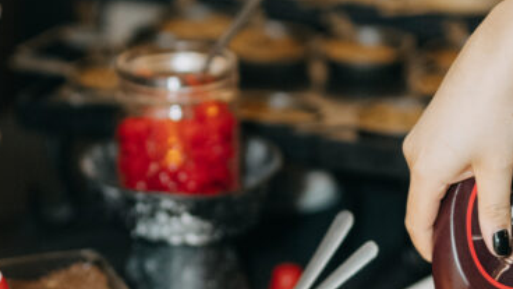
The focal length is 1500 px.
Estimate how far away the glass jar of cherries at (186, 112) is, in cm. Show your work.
Opposite edges: (177, 48), (177, 195)
Real size ≈ 15.4 cm
Apparent size = 195 − 48 = 147 px
Distance from the camera = focal length × real size ÷ apparent size = 1500 × 15.4 ÷ 147 = 157.1 cm
